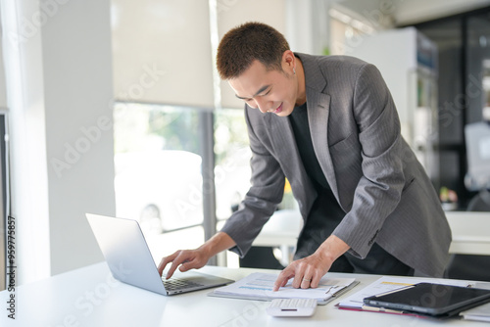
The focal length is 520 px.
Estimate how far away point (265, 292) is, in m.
1.369
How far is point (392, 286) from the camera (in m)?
1.324
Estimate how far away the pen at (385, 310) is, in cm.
116.2
